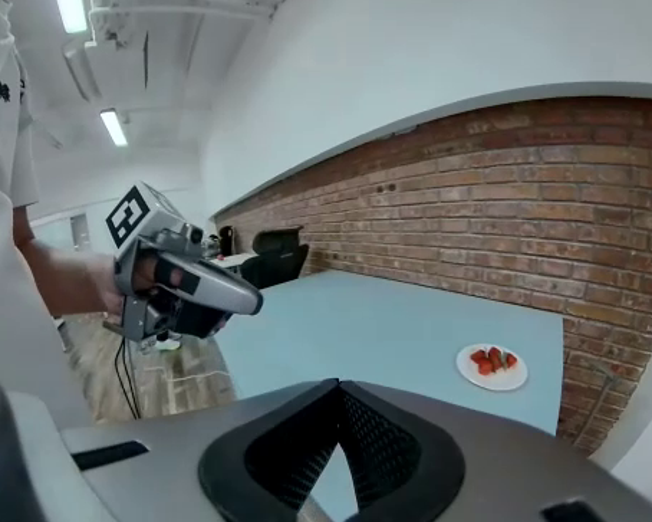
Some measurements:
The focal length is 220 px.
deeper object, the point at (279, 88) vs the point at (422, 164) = The point at (279, 88).
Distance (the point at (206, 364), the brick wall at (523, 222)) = 212.3 centimeters.
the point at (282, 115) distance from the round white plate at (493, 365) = 145.6 centimeters.
